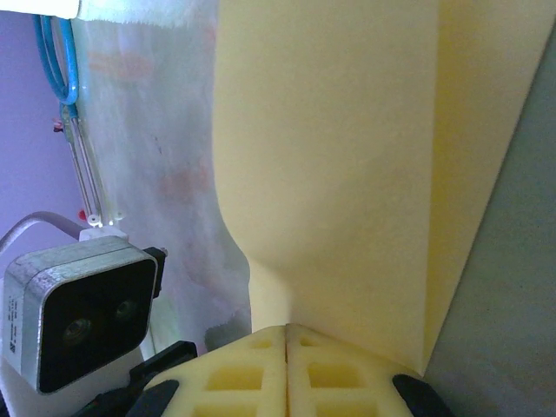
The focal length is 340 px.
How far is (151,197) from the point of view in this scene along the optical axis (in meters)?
0.201

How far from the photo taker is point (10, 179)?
1.933 ft

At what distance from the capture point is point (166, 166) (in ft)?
0.545

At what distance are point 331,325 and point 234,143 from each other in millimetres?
54

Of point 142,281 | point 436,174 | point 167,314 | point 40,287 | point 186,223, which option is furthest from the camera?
point 167,314

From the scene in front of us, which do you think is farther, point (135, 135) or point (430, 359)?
point (135, 135)

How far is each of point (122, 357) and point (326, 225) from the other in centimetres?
13.1

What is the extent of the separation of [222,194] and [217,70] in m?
0.037

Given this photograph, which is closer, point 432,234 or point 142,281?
point 432,234

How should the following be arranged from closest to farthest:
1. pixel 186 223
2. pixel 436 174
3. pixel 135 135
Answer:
1. pixel 436 174
2. pixel 186 223
3. pixel 135 135

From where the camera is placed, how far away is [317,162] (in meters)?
0.071

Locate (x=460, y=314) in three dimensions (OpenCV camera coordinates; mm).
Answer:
(31, 18, 57)

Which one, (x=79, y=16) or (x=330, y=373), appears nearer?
(x=330, y=373)

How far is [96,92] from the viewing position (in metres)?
0.271

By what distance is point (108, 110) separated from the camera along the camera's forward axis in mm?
250

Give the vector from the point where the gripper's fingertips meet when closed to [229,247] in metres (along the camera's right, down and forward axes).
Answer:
(-0.021, -0.022, 0.034)

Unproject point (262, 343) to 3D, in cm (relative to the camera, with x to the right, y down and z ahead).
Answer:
(-0.4, 3.2, 8.0)

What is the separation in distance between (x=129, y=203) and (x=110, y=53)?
10.6 cm

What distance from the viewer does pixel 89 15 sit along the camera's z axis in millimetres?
232

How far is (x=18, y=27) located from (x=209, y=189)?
715 millimetres

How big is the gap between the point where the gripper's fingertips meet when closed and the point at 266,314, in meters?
0.012

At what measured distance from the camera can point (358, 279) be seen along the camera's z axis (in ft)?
0.231

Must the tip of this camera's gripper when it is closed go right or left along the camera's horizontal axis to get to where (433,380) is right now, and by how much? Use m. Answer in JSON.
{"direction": "right", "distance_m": 0.028}

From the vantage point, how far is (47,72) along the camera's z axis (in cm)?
39.3

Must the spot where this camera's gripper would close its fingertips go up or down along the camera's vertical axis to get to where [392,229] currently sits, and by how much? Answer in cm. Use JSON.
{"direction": "up", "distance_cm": 3.3}

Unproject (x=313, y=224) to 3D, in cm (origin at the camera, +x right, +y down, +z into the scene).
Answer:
(0.7, 0.3, 7.6)
